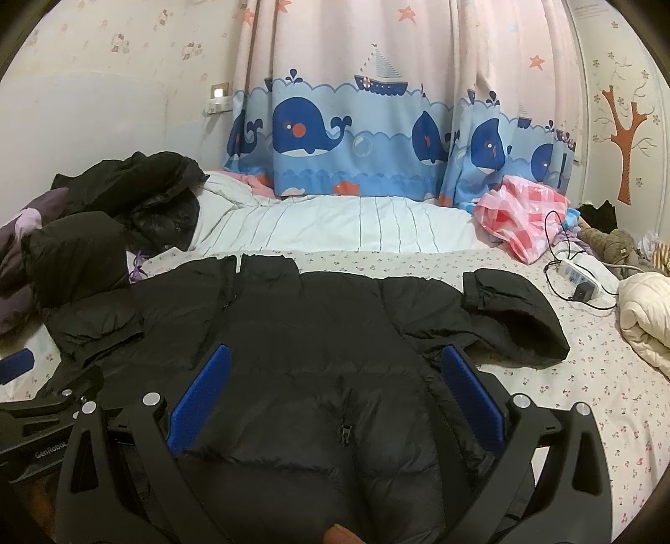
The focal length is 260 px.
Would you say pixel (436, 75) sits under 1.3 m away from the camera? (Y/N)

Y

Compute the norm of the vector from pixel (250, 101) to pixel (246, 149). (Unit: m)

0.206

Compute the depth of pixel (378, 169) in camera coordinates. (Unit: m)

0.919

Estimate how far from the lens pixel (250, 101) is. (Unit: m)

0.800

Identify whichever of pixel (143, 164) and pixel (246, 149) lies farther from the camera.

pixel (246, 149)

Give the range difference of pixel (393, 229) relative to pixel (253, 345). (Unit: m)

0.380

